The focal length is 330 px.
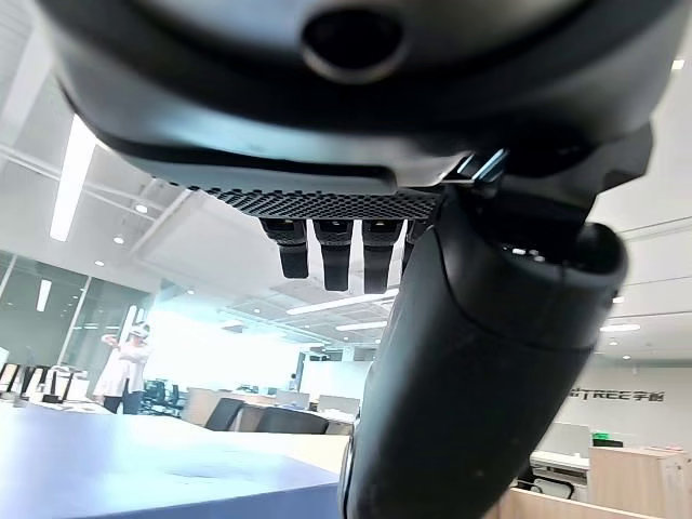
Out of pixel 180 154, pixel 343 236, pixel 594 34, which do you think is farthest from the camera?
pixel 343 236

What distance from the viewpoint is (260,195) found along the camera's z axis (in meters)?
0.080

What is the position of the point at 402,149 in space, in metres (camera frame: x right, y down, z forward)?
(0.007, -0.021, 0.056)

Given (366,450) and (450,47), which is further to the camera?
(366,450)

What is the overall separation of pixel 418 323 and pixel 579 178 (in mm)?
36

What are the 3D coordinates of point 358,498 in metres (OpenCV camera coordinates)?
(-0.001, 0.055, 0.081)

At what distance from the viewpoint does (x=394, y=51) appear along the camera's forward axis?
4.3cm

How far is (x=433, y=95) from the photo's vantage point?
0.152 feet

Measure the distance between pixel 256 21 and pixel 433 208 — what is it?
0.170 feet

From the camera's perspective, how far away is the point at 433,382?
0.208ft

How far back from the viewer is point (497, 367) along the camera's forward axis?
0.059 m

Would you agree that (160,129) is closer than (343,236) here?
Yes

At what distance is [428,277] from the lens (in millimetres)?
62

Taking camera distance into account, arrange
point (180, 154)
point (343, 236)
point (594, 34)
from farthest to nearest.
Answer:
point (343, 236)
point (180, 154)
point (594, 34)

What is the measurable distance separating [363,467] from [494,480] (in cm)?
2.9

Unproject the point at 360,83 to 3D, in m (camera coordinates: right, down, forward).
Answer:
(0.000, -0.026, 0.046)

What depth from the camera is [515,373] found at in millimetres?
59

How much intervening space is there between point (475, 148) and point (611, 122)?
0.019 meters

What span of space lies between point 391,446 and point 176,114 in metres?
0.074

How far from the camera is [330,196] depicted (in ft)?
0.266

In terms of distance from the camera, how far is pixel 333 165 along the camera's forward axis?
0.063 metres

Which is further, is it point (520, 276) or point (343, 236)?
point (343, 236)

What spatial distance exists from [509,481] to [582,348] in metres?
0.035
